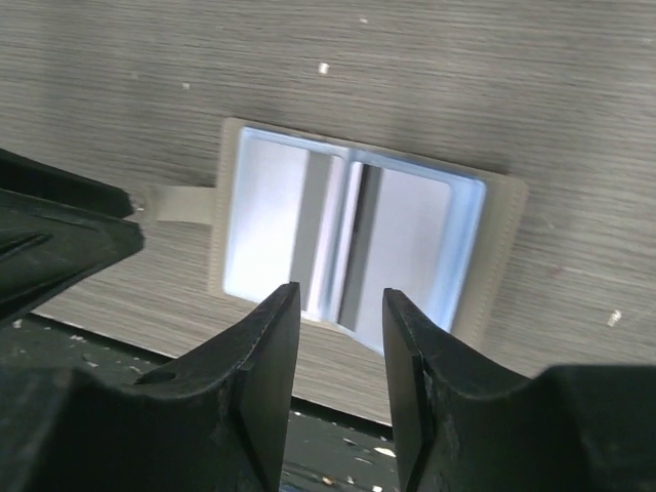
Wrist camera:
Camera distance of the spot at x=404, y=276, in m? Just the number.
0.219
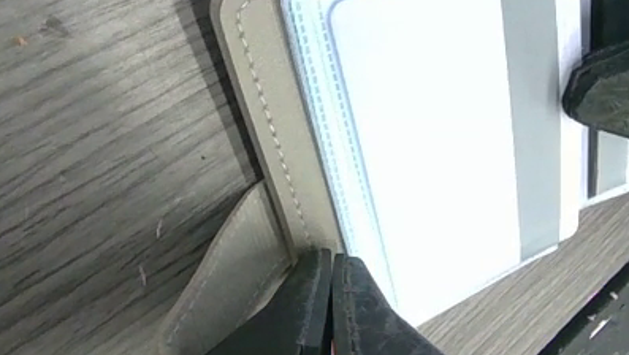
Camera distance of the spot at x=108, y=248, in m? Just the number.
0.123
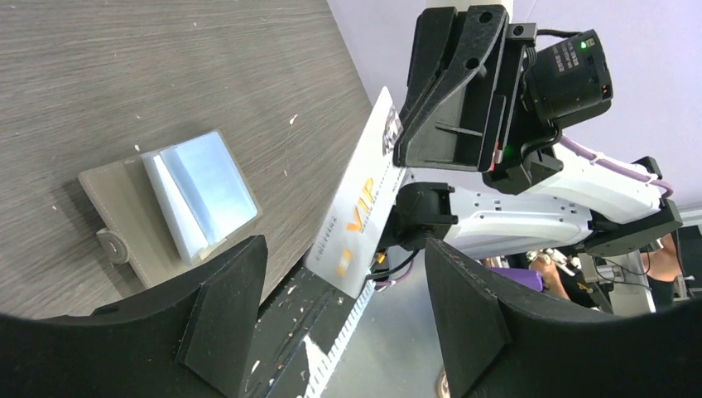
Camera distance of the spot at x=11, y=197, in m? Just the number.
0.226
